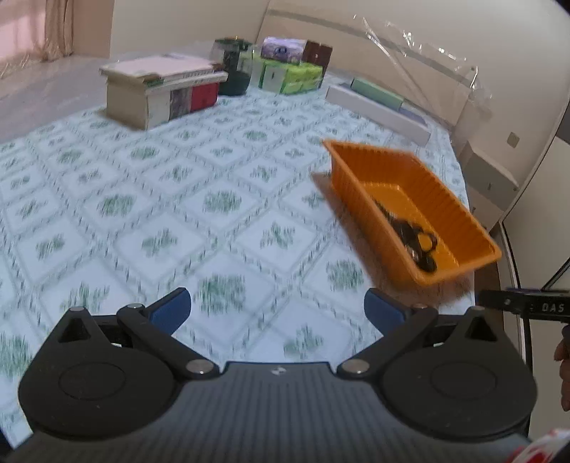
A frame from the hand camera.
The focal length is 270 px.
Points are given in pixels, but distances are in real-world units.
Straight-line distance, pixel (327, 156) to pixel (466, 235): 11.3 in.
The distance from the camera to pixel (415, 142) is 28.0 in.
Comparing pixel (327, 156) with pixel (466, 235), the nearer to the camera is pixel (466, 235).
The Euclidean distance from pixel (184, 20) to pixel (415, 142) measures 53.5 in.
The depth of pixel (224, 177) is 14.3 in.
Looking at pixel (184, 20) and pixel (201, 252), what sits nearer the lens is pixel (201, 252).
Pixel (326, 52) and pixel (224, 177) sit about 32.8 in from each other.
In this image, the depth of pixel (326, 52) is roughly 34.0 in.
